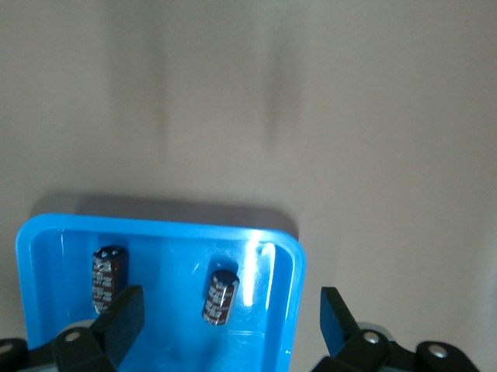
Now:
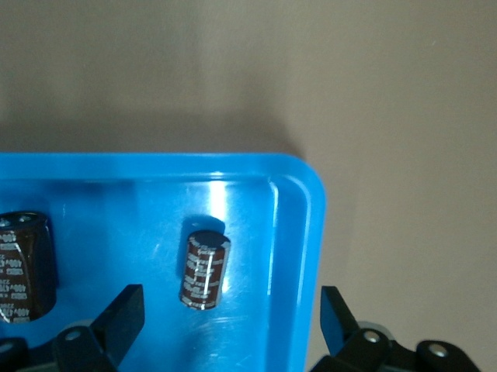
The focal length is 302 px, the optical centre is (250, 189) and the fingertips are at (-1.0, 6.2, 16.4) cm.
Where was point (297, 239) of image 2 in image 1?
[285, 284]
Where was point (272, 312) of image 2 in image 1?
[267, 333]
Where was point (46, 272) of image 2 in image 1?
[122, 286]
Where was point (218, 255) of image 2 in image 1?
[229, 289]
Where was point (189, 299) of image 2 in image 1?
[207, 316]
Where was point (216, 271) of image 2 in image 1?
[227, 300]
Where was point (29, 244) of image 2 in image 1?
[116, 269]
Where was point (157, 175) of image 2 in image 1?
[192, 236]
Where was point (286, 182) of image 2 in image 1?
[278, 246]
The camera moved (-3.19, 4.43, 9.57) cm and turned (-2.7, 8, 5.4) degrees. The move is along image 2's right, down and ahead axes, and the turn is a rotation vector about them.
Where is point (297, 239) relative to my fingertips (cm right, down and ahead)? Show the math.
Match in image 1: (285, 284)
Lens distortion: small
Without the rotation = (285, 284) rotated by (2.7, -8, -5.4) degrees = (250, 266)
Disparity in x = 250 - 297 = -47 px
Pixels from centre = 250 - 250 = 0 px
Depth = (focal length * move right - pixels from centre * move ahead) / disparity = (302 * (-3.19) - 0 * 9.57) / (-47) = (-963.38 - 0) / (-47) = -963.38 / (-47) = 20.5 cm
Right of the camera = (x - centre x) * depth / focal length = (297 - 250) * 20.5 / 302 = 3.2 cm
Down from the camera = (y - centre y) * depth / focal length = (239 - 189) * 20.5 / 302 = 3.4 cm
From the fingertips = (right, down, depth) - fingertips = (3.2, 3.4, 20.5) - (-1.0, 6.2, 16.4) = (4.2, -2.8, 4.1) cm
Would closing now pinch that exact spot? no
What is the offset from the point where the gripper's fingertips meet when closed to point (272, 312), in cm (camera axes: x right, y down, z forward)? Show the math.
Match in image 1: (267, 333)
Lens distortion: small
Without the rotation = (267, 333) rotated by (2.7, -8, -5.4) degrees = (237, 316)
Disparity in x = 237 - 272 = -35 px
Pixels from centre = 237 - 250 = -13 px
Depth = (focal length * move right - pixels from centre * move ahead) / disparity = (302 * (-3.19) - (-13) * 9.57) / (-35) = (-963.38 - (-124.41)) / (-35) = -838.97 / (-35) = 24.0 cm
Right of the camera = (x - centre x) * depth / focal length = (272 - 250) * 24.0 / 302 = 1.7 cm
Down from the camera = (y - centre y) * depth / focal length = (312 - 189) * 24.0 / 302 = 9.8 cm
From the fingertips = (right, down, depth) - fingertips = (1.7, 9.8, 24.0) - (-1.0, 6.2, 16.4) = (2.7, 3.6, 7.6) cm
Would closing now pinch that exact spot? no
